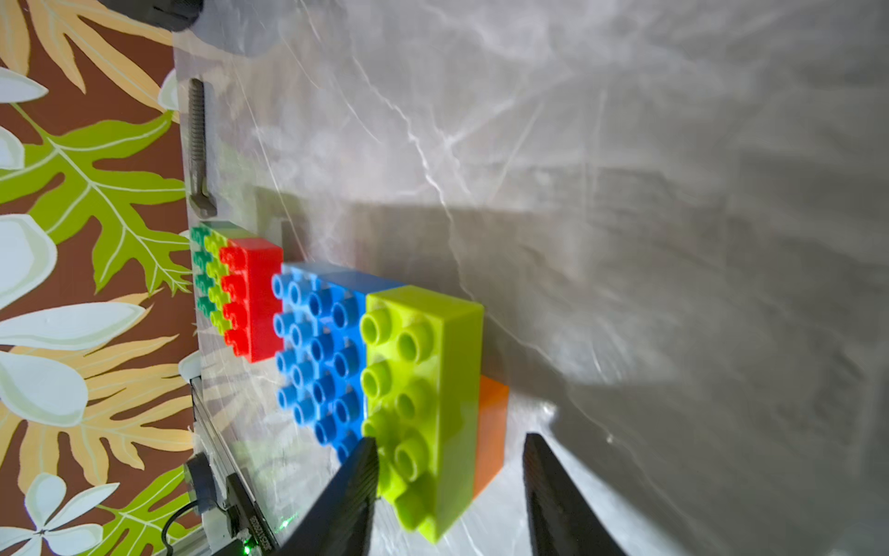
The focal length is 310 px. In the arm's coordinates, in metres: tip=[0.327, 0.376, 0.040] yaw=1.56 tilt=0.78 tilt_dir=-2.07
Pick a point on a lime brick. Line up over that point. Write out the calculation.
Lime brick: pixel (423, 385)
Going straight down, the gripper lands at: (444, 454)
Offset right in the image ≈ 0.001 m
Offset up in the image ≈ 0.025 m
Image right, in the arm's axes = (cos(yaw), sin(yaw)) = (cos(1.56), sin(1.56)) = (0.011, 1.000)
Image up, in the arm's axes = (-sin(yaw), cos(yaw)) = (-1.000, 0.011)
Move = offset right × image right + offset up × image up = 0.001 × (0.011, 1.000) + 0.025 × (-1.000, 0.011) = (-0.025, 0.001) m
Target = tip + move = (0.327, 0.376) + (-0.025, 0.001) = (0.302, 0.377) m
Distance to move = √((-0.025)² + 0.001²) = 0.025 m
Lined up to begin with (within 0.02 m)? 0.025 ≥ 0.02, so no
